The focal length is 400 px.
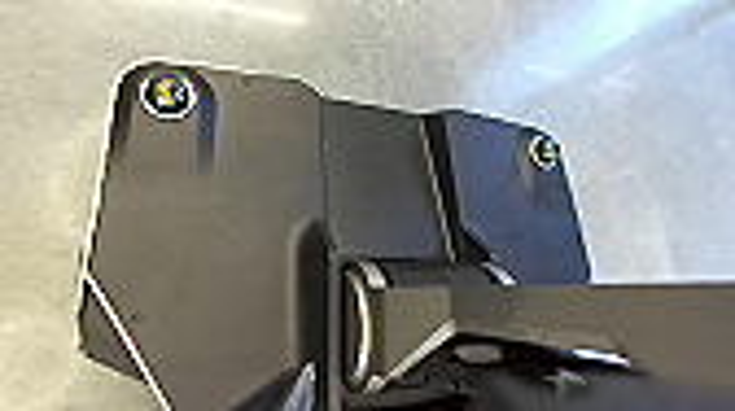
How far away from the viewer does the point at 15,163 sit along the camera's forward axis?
627 mm

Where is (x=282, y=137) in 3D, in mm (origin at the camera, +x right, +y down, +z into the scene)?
(-101, -80, 470)

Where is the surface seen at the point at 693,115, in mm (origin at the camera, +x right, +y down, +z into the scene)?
(1098, -302, 1336)

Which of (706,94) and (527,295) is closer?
(527,295)

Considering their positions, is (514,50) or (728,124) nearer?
(514,50)

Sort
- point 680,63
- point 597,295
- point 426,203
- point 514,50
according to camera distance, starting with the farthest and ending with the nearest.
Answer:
point 680,63 > point 514,50 > point 426,203 > point 597,295

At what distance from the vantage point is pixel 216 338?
0.386m

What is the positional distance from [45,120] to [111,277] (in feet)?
1.491

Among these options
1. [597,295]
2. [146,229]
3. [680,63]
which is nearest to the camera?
[597,295]

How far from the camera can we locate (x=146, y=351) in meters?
0.366

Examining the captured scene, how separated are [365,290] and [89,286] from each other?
0.256m

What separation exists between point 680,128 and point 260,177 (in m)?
1.439

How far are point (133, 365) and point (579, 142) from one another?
114.3 cm

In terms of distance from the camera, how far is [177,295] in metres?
0.388

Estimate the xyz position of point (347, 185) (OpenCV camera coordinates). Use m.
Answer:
(-0.026, -0.026, 0.525)

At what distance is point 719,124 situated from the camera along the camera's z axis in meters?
1.388

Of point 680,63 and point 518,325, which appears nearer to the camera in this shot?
point 518,325

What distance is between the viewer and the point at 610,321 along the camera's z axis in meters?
0.209

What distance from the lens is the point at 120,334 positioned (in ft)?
1.203

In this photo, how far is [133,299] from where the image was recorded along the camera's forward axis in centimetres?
37.5

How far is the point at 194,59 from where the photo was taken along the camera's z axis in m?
0.768

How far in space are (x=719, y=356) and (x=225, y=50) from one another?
849 millimetres

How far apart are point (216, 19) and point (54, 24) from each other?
0.266 meters
